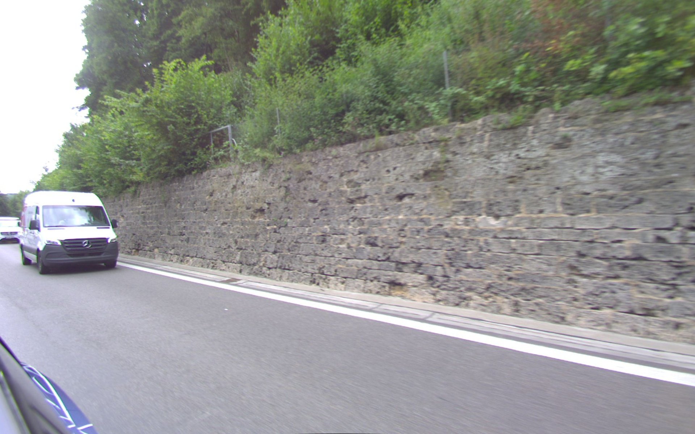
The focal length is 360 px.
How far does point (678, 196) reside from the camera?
4.27 metres

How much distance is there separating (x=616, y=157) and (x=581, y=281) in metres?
1.66

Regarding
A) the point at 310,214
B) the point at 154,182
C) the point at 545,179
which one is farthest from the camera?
the point at 154,182

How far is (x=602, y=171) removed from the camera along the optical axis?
4.86 meters

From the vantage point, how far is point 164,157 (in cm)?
1456

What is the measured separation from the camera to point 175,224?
1318 cm

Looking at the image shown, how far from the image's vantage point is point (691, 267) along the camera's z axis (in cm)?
405

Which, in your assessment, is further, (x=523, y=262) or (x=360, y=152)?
(x=360, y=152)

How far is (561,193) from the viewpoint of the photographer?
508cm

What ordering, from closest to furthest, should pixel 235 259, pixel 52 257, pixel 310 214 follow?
pixel 310 214 < pixel 235 259 < pixel 52 257

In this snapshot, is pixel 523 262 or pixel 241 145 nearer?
pixel 523 262

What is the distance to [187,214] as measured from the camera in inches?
498

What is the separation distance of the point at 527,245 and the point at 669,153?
193 cm

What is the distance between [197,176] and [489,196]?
414 inches

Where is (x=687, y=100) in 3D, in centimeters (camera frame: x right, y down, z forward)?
(427, -139, 446)

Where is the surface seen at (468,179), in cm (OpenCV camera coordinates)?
(212, -58, 604)

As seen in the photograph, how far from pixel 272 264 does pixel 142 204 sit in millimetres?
10296

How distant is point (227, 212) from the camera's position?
10.9 m

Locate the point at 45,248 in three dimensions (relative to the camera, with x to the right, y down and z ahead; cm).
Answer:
(-960, 103, 1168)

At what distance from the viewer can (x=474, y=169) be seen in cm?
606

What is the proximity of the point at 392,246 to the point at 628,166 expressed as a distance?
363cm

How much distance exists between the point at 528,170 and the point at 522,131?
2.11ft

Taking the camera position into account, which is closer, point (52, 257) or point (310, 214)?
point (310, 214)
